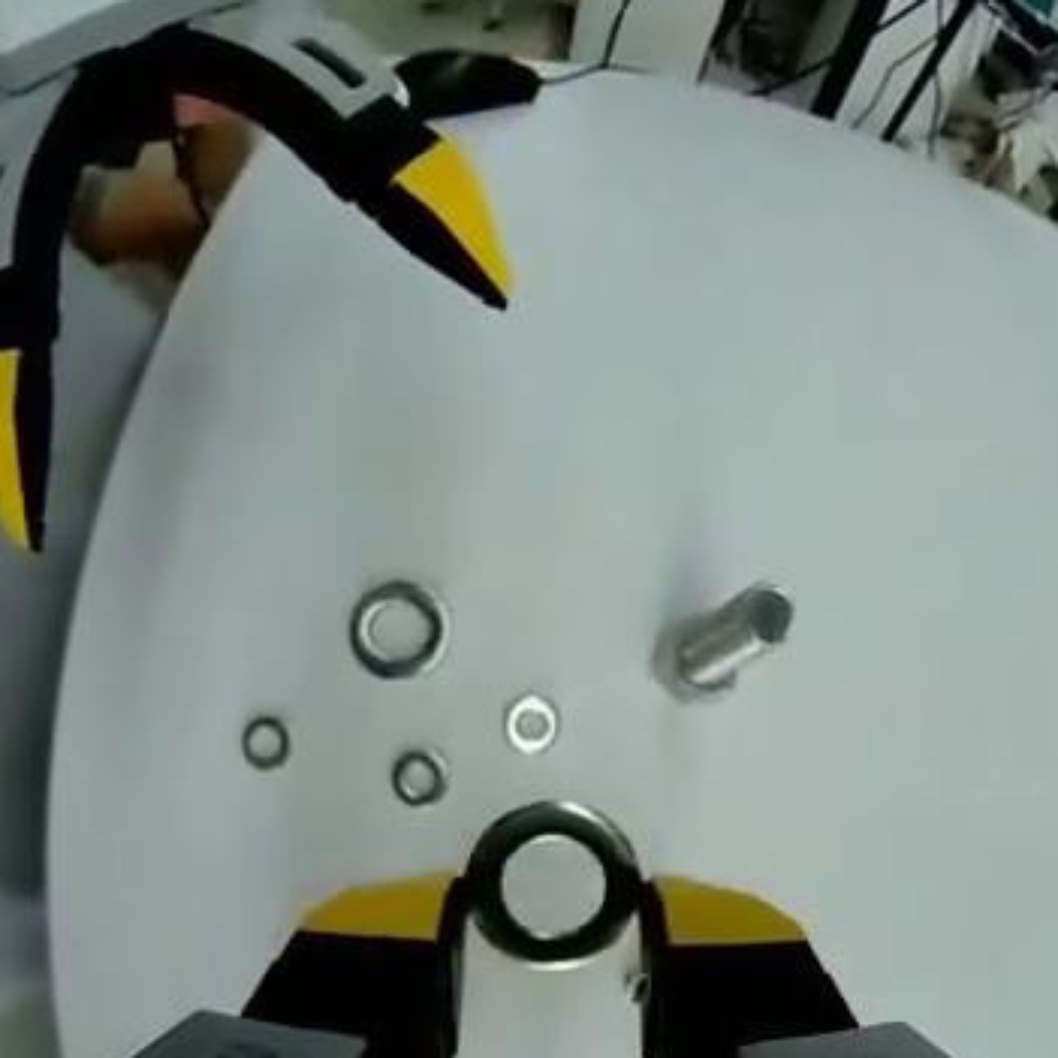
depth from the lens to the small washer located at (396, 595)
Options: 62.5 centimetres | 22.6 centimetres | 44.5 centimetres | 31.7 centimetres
22.6 centimetres
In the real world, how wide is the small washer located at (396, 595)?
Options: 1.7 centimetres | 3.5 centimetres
3.5 centimetres
